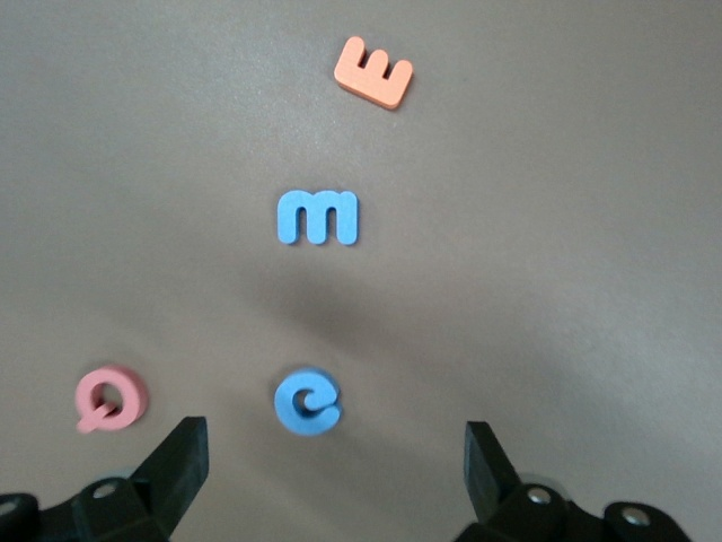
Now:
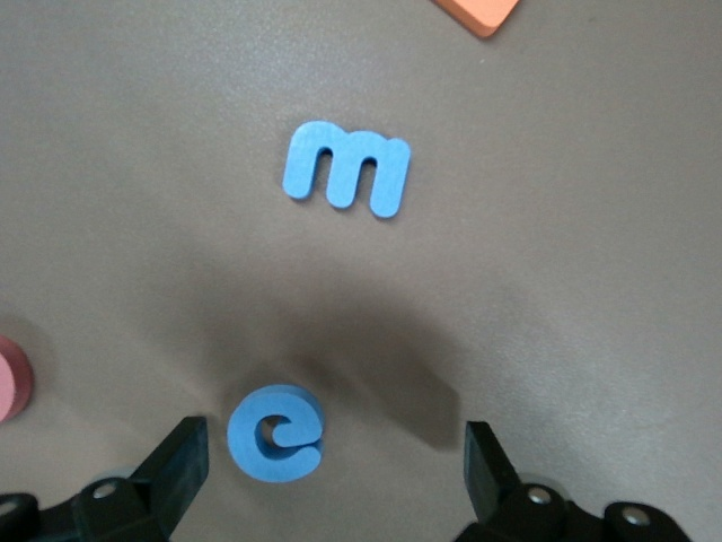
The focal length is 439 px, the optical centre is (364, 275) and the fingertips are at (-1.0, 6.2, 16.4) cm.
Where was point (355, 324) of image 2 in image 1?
[347, 319]
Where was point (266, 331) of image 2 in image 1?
[288, 333]
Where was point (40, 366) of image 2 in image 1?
[150, 381]
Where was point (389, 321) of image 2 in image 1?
[370, 313]
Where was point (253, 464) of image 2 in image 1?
[295, 425]
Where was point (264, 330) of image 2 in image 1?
[287, 333]
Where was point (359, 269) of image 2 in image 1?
[341, 281]
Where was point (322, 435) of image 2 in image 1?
[338, 397]
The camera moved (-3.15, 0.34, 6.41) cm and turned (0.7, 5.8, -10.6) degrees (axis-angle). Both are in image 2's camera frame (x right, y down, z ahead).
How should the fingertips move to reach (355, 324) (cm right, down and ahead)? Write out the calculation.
Match in image 1: (347, 319)
Lens distortion: small
Corrected for the turn = (347, 319) rotated by (-0.7, -5.8, 10.6) degrees = (294, 317)
Disparity in x = 294 - 355 = -61 px
Pixels from centre = 294 - 364 = -70 px
Depth = (focal length · move right - pixels from centre · move ahead) / disparity = (439 · (-3.15) - (-70) · 6.41) / (-61) = (-1382.85 - (-448.7)) / (-61) = -934.15 / (-61) = 15.3 cm
Right of the camera = (x - centre x) · depth / focal length = (355 - 364) · 15.3 / 439 = -0.3 cm
Down from the camera = (y - centre y) · depth / focal length = (324 - 275) · 15.3 / 439 = 1.7 cm
From the fingertips = (right, down, depth) - fingertips = (-0.3, 1.7, 15.3) - (-1.0, 6.2, 16.4) = (0.7, -4.5, -1.1) cm
Would closing now pinch that exact spot? no
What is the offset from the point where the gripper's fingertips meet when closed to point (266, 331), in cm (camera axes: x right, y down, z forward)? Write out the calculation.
Match in image 1: (288, 333)
Lens distortion: small
Corrected for the turn = (288, 333) rotated by (-0.7, -5.8, 10.6) degrees = (231, 320)
Disparity in x = 231 - 266 = -35 px
Pixels from centre = 231 - 364 = -133 px
Depth = (focal length · move right - pixels from centre · move ahead) / disparity = (439 · (-3.15) - (-133) · 6.41) / (-35) = (-1382.85 - (-852.53)) / (-35) = -530.32 / (-35) = 15.2 cm
Right of the camera = (x - centre x) · depth / focal length = (266 - 364) · 15.2 / 439 = -3.4 cm
Down from the camera = (y - centre y) · depth / focal length = (331 - 275) · 15.2 / 439 = 1.9 cm
From the fingertips = (right, down, depth) - fingertips = (-3.4, 1.9, 15.2) - (-1.0, 6.2, 16.4) = (-2.4, -4.3, -1.2) cm
Would closing now pinch that exact spot? no
